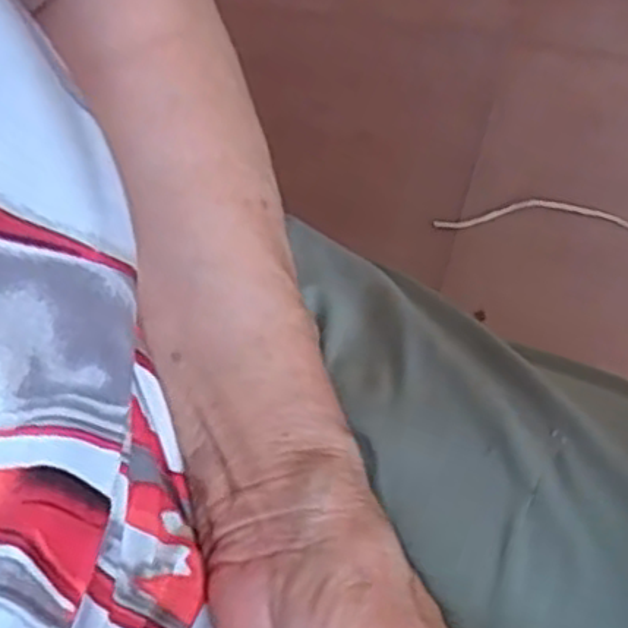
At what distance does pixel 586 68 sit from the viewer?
2.990ft

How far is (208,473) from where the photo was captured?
11.40 inches

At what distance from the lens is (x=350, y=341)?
0.34m

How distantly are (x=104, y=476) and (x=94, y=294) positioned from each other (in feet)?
0.17

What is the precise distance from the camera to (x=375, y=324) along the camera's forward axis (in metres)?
0.34

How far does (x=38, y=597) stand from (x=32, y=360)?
0.07 metres

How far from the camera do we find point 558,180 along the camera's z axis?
2.710 ft

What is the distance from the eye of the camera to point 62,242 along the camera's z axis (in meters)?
0.21

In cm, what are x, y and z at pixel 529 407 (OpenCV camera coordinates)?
(7.3, 3.2, 29.6)

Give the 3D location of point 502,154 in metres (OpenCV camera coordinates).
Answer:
(0.191, -0.160, 0.872)

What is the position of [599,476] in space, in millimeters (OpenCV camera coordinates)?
(90, 51, 273)

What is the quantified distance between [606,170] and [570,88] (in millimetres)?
116

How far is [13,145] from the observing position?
19.5 centimetres

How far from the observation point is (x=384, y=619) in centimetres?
25.6

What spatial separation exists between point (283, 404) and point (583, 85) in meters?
0.73

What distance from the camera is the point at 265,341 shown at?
28.8cm

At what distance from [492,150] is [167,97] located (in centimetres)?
63.6
